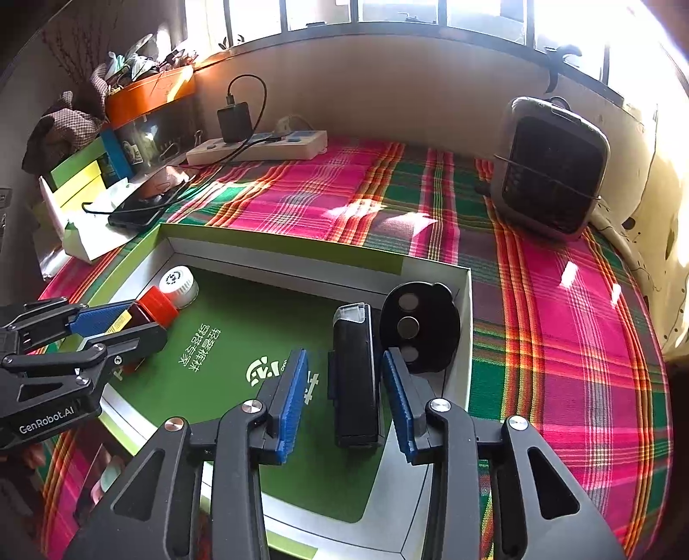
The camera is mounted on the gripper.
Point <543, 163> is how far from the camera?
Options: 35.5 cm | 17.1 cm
17.1 cm
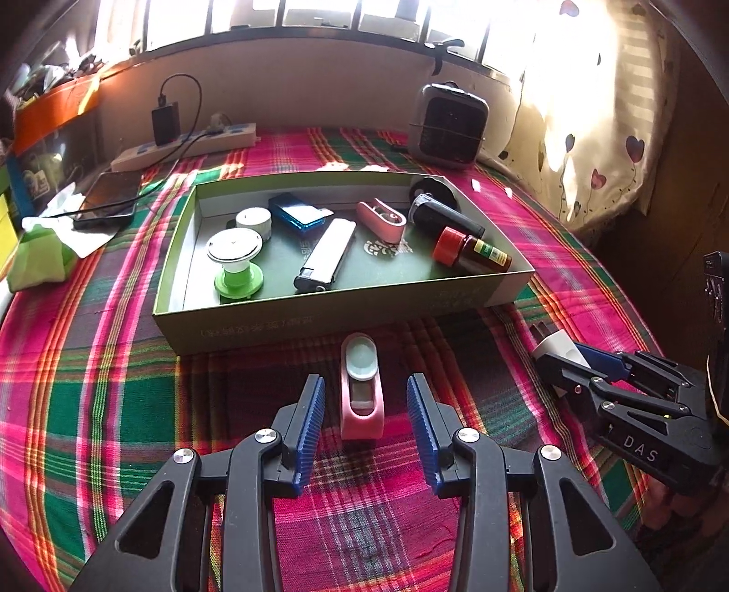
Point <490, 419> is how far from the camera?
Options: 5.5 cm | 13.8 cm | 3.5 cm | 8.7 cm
13.8 cm
